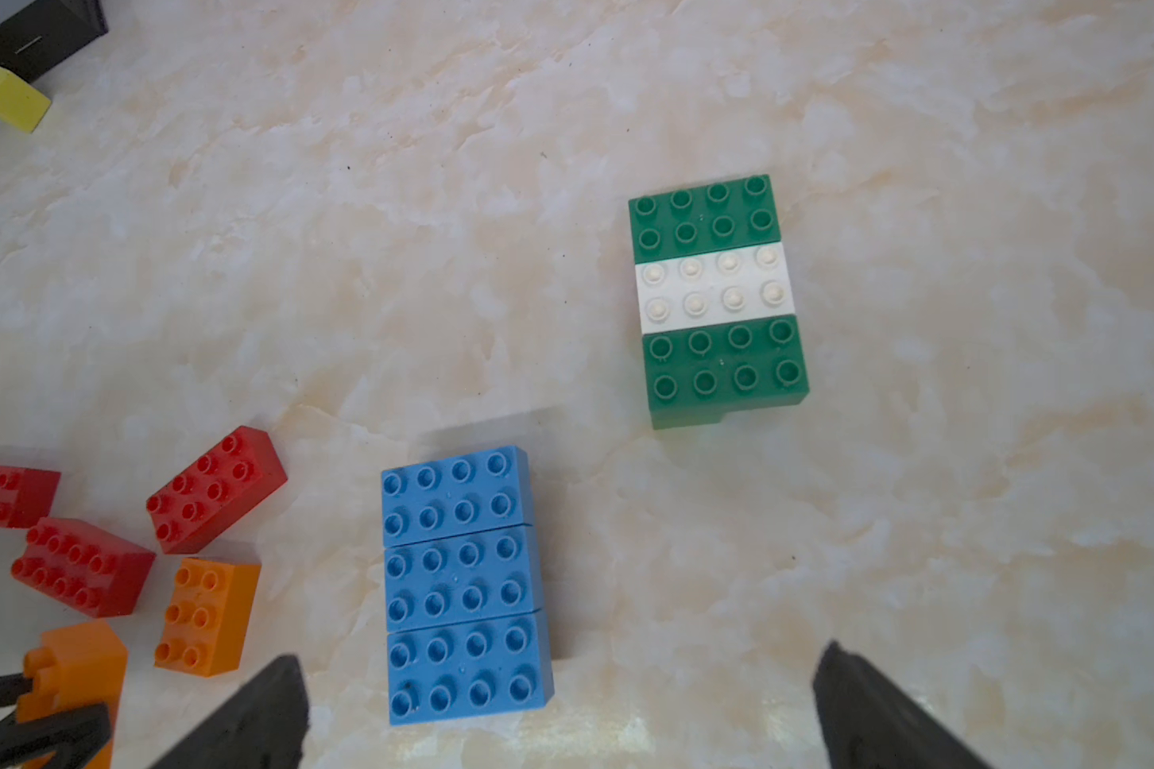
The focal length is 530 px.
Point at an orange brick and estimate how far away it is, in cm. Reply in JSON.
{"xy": [199, 649], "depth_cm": 25.4}
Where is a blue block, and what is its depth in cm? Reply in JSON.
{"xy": [475, 669], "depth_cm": 21.2}
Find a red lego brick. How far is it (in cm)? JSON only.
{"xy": [226, 483], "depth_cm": 28.0}
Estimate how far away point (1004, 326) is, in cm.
24.4
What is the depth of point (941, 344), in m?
0.247
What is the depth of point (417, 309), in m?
0.309
